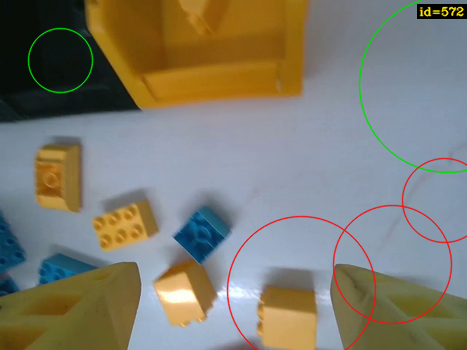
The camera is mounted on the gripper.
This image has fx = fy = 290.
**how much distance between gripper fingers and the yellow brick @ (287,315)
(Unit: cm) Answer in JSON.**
{"answer_cm": 13.4}

